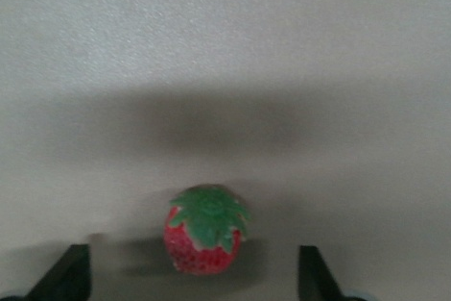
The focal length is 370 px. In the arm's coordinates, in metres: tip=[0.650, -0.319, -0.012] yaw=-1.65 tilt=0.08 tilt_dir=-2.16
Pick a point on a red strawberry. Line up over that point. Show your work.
Red strawberry: pixel (205, 230)
Going straight down, the gripper lands at: (194, 255)
Error right in the image ~ 0.004 m
Error up in the image ~ 0.021 m
Image right, in the arm's axes = (cos(yaw), sin(yaw)) = (cos(-1.65), sin(-1.65)) = (-0.079, -0.997)
Image up, in the arm's axes = (-sin(yaw), cos(yaw)) = (0.997, -0.079)
Move = error right * image right + error up * image up = 0.004 * (-0.079, -0.997) + 0.021 * (0.997, -0.079) = (0.021, -0.006) m
New position = tip + move = (0.650, -0.319) + (0.021, -0.006) = (0.671, -0.325) m
Length of the move = sqrt(0.021**2 + (-0.006)**2) = 0.022 m
Lined up before moving (within 0.02 m)? 0.022 >= 0.02, so no
